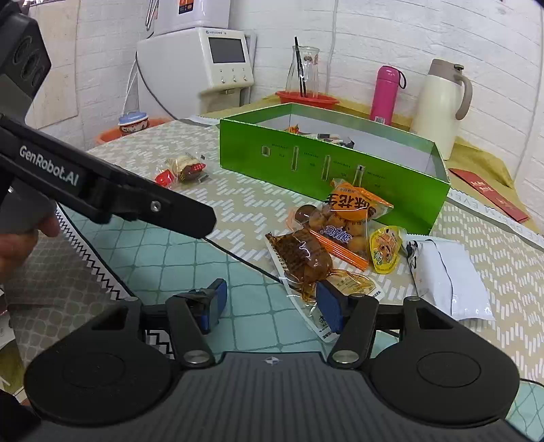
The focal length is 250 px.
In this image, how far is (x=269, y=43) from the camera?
73.3 cm

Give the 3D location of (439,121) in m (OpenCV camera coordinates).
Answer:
(0.409, -0.244, 0.488)

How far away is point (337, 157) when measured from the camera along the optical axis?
0.811 ft

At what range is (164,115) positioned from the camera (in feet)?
2.742

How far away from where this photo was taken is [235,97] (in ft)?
2.740

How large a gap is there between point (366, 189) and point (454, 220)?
157 mm

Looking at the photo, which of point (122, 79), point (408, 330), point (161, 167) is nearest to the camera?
point (408, 330)

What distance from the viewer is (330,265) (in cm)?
17.7

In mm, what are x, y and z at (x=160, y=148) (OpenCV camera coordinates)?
(-190, -124, 392)

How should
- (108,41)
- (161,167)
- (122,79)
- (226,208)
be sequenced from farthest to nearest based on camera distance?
(122,79) > (108,41) > (161,167) > (226,208)

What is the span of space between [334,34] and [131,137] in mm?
650

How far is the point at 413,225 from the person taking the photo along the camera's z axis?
0.238m

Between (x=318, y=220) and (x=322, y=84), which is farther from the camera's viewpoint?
(x=322, y=84)

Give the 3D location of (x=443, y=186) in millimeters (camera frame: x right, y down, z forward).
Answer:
(163, -34, 201)

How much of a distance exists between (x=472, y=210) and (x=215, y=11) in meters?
0.895

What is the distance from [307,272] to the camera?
17.2cm

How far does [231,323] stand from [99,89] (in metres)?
1.110

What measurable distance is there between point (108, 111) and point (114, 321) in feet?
3.743

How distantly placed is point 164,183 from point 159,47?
76.9cm

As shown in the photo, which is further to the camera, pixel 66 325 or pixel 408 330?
pixel 66 325

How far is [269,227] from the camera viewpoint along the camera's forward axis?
23.8 centimetres

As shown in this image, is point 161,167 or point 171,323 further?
point 161,167

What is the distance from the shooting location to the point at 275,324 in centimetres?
15.4
